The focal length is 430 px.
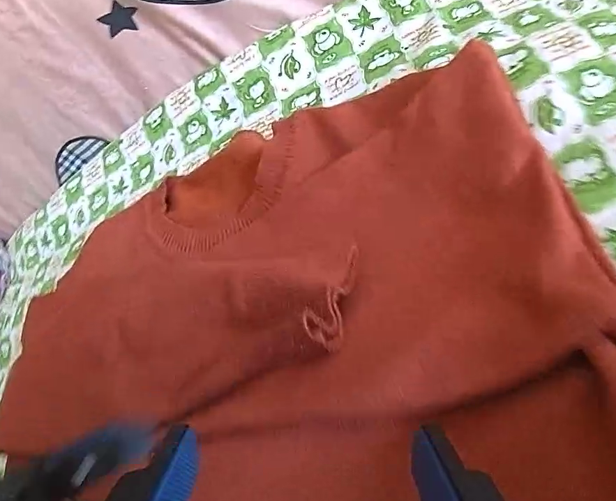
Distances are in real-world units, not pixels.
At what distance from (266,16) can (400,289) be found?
0.332 meters

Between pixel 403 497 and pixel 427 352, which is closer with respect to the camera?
pixel 403 497

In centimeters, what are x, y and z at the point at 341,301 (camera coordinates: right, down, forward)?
(1.7, 2.5, 21.4)

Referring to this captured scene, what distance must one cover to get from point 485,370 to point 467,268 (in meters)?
0.050

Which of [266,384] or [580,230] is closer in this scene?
[580,230]

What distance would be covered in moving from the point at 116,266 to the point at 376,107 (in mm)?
262

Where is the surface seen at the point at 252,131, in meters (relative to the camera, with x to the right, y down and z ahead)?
(-0.046, -0.100, 0.349)

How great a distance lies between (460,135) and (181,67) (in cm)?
33.3

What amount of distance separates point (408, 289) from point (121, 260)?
27.7 centimetres

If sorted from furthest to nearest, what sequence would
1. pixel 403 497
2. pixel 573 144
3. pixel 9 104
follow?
pixel 9 104, pixel 573 144, pixel 403 497

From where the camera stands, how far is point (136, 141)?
18.24 inches

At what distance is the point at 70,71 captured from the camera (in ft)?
1.379

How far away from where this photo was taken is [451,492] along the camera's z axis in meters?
0.076

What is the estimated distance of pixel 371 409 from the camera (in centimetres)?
16.6

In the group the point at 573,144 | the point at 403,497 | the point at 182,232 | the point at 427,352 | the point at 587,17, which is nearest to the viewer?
the point at 403,497

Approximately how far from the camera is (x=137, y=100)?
465 mm

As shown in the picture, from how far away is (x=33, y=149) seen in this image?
49.9 centimetres

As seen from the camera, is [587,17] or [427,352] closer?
[427,352]

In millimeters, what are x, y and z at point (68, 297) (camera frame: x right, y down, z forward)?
(-240, 39, 383)

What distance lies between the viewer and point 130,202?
44.2 cm

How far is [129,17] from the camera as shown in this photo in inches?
15.06

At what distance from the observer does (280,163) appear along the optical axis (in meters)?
0.305

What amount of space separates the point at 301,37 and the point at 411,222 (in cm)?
24.9
